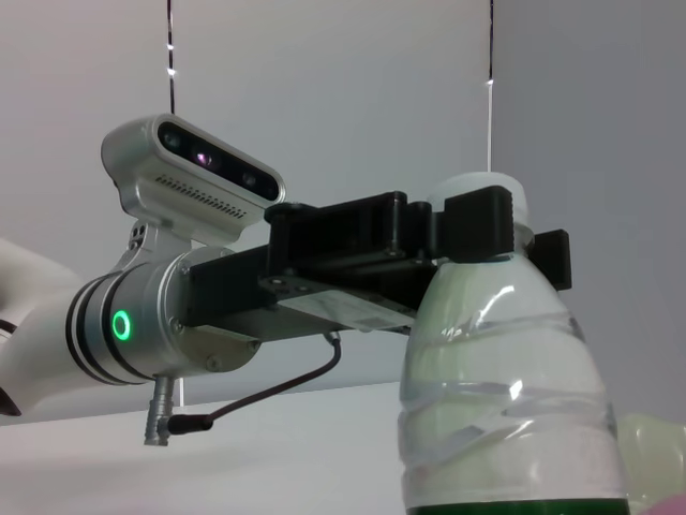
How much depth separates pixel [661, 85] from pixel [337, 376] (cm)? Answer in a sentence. Relative to pixel [661, 85], pixel [337, 376] is further back by 24.8 centimetres.
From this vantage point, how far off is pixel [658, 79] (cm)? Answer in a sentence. Pixel [658, 79] appears at a camera distance of 57.8 centimetres.
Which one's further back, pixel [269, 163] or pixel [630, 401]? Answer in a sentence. Of the pair pixel [269, 163] and pixel [630, 401], the one farther out is pixel [269, 163].
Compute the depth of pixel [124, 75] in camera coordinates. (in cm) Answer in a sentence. Looking through the camera, pixel [124, 75] is about 71.2 centimetres away.
